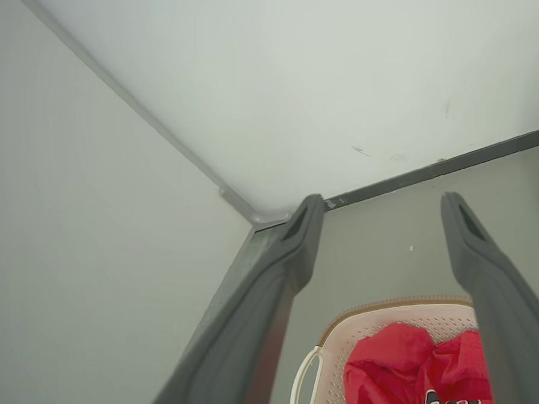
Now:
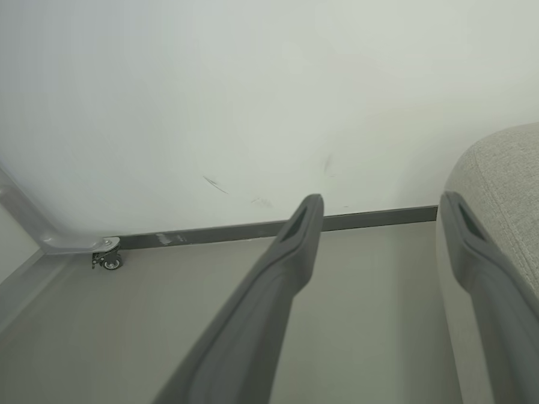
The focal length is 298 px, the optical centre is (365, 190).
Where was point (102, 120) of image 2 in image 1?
[276, 122]
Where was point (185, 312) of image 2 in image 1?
[362, 249]
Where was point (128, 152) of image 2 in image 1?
[296, 142]
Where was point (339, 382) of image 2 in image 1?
hidden
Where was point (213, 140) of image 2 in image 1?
[353, 114]
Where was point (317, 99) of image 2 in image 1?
[430, 53]
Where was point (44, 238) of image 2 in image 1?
[254, 218]
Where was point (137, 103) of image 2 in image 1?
[296, 102]
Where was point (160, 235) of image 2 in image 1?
[328, 201]
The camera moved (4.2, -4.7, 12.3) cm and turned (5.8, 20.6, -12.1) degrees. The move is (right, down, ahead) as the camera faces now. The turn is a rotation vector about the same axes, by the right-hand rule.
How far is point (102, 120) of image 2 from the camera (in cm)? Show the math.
Same point in image 1: (276, 122)
Lens distortion: too large to triangulate
Depth ≈ 55.8 cm
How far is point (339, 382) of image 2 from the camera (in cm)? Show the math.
Same point in image 1: hidden, so can't triangulate
Depth ≈ 45.6 cm
